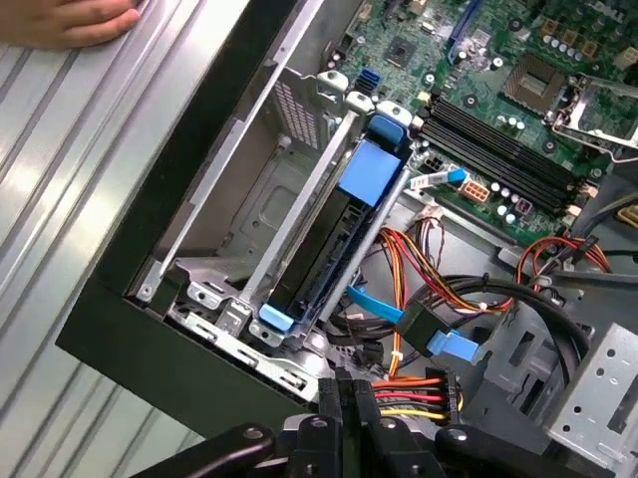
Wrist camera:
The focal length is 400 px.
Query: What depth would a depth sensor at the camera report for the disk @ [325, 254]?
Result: 8 inches
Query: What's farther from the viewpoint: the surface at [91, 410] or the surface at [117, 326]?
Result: The surface at [91, 410]
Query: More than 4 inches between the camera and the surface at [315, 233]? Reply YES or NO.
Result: YES
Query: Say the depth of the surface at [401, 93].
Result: 13 inches
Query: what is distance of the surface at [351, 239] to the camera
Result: 8 inches
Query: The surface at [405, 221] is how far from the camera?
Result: 14 inches
